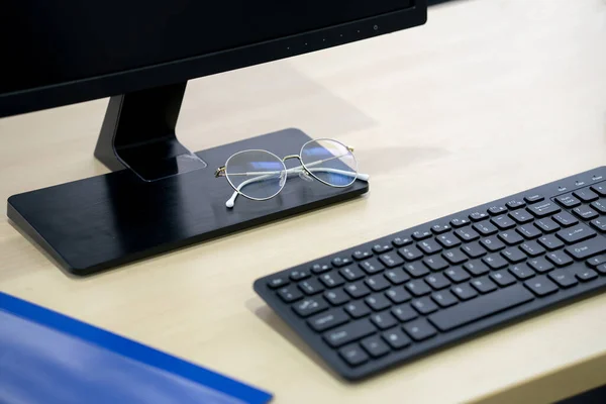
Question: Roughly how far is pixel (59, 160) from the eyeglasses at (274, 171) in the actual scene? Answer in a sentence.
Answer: The vector from pixel (59, 160) to the eyeglasses at (274, 171) has a length of 0.23 m.

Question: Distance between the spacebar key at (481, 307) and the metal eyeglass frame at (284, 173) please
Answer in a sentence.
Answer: From the spacebar key at (481, 307) to the metal eyeglass frame at (284, 173) it is 0.29 m.

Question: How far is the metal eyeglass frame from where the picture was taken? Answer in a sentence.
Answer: Relative to the camera, the metal eyeglass frame sits at a depth of 1.44 m.

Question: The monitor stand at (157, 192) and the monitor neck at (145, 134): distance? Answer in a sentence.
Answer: In the real scene, the monitor stand at (157, 192) and the monitor neck at (145, 134) are separated by 0.09 m, point to point.

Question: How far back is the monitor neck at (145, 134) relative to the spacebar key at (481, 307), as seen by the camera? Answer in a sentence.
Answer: The extra depth of the monitor neck at (145, 134) over the spacebar key at (481, 307) is 0.24 m.

